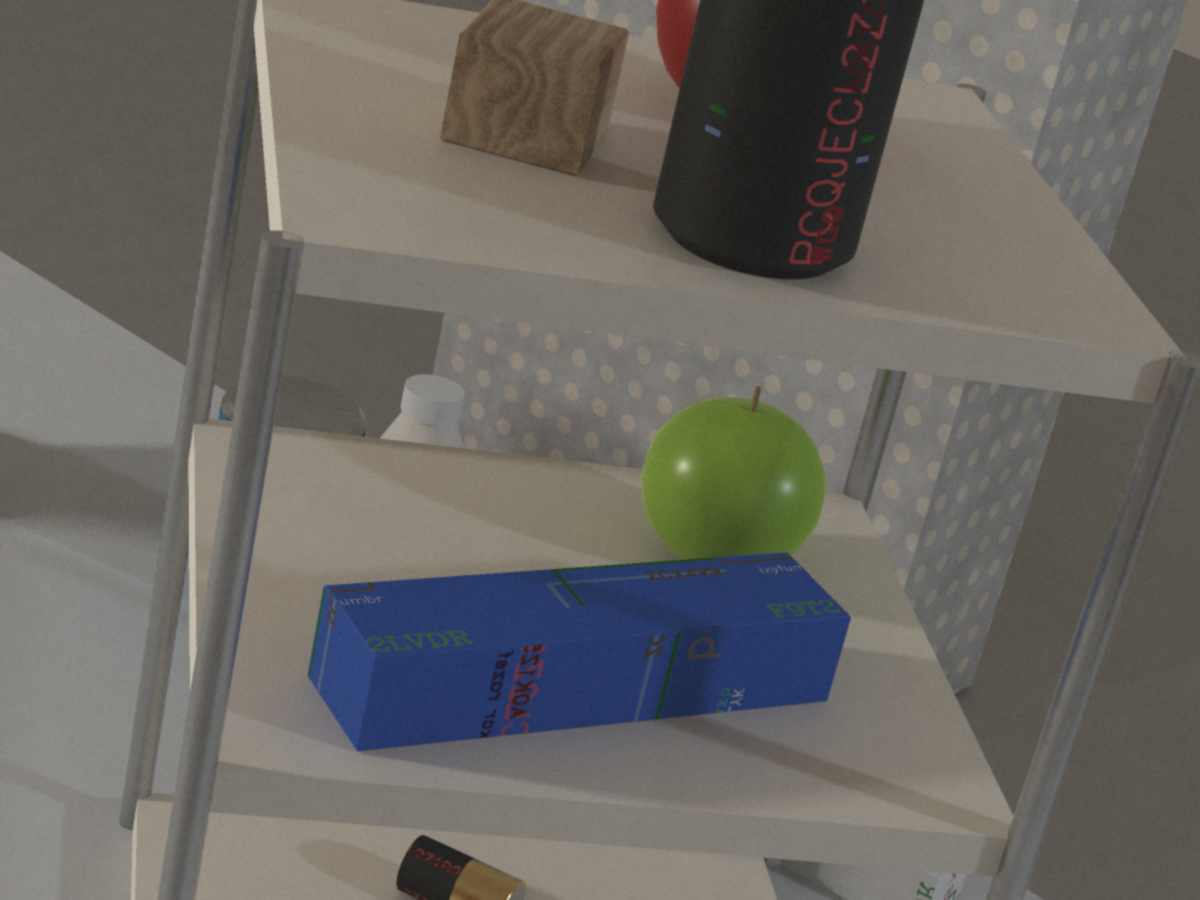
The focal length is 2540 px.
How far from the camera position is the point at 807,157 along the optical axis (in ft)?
2.516

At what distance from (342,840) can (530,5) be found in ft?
1.387

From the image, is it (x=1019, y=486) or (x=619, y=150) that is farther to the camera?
(x=1019, y=486)

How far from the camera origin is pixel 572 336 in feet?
9.499

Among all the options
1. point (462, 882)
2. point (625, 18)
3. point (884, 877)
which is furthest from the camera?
point (625, 18)

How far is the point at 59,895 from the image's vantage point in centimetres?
107.3

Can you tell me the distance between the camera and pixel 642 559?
3.312 ft

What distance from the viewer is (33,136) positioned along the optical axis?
3854 mm

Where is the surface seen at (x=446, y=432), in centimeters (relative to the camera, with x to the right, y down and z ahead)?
(-7.6, -0.9, 125.8)

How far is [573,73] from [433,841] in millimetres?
400

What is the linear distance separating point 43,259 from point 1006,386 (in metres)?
1.452

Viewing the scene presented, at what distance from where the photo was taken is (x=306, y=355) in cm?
336.4

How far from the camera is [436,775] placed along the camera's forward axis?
2.772 feet

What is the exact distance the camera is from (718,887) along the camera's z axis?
3.761 feet

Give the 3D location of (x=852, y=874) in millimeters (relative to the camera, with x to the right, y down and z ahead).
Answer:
(118, 198, 1181)

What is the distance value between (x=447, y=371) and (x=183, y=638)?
1775 mm

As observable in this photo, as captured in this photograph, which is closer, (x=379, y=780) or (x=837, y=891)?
(x=379, y=780)
